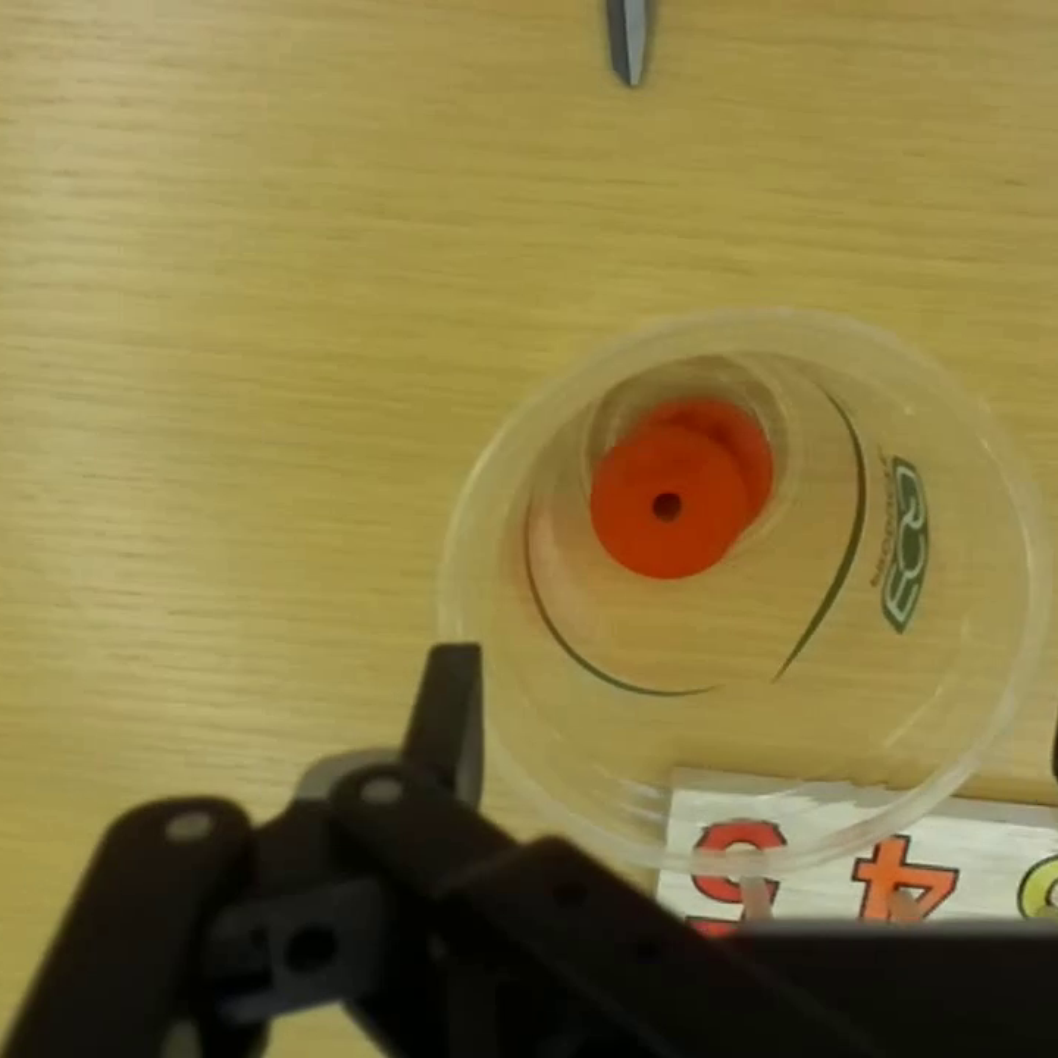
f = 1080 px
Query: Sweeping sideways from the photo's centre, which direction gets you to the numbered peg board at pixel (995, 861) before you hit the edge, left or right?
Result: right
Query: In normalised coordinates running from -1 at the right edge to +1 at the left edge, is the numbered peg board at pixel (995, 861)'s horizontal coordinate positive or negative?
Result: negative
